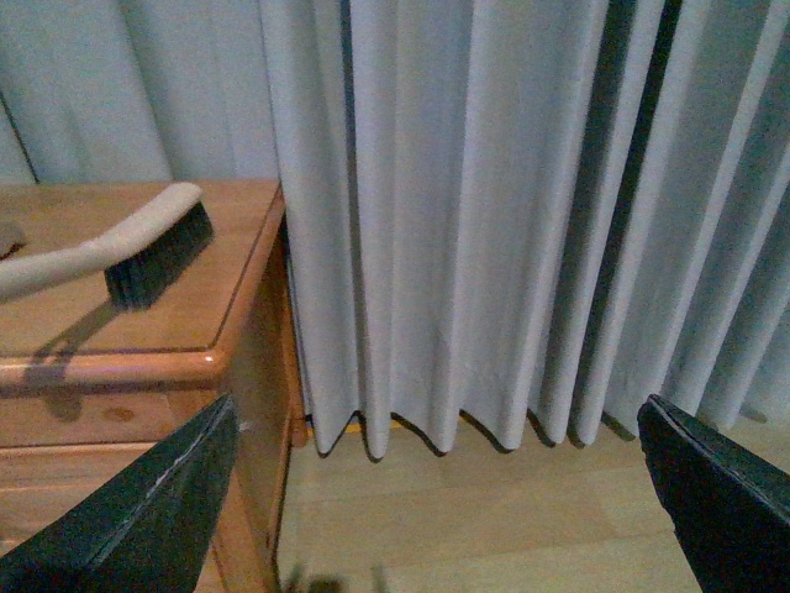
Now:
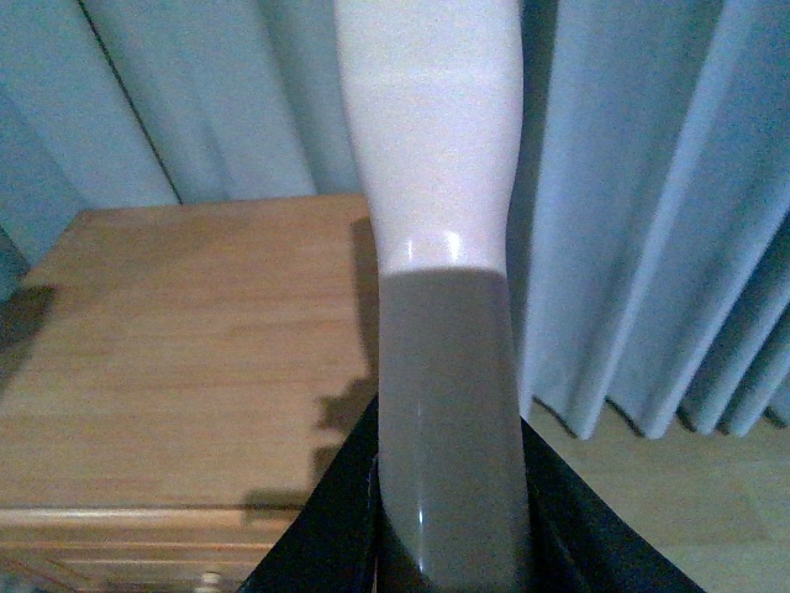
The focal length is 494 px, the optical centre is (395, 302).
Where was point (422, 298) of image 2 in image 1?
out of view
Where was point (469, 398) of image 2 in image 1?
out of view
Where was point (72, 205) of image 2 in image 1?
out of view
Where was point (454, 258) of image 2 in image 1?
out of view
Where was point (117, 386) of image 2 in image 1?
out of view
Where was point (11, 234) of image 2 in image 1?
out of view
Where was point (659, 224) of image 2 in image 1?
[468, 209]
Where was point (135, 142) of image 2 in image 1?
out of view
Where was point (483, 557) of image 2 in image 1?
out of view
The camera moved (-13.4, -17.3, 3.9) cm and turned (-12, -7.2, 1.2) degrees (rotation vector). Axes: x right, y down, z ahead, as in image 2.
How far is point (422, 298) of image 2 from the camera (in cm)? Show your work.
In image 1: out of view, so can't triangulate
Estimated depth ≈ 8.1 cm
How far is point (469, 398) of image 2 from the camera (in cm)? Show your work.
In image 1: out of view, so can't triangulate
Estimated depth ≈ 7.4 cm
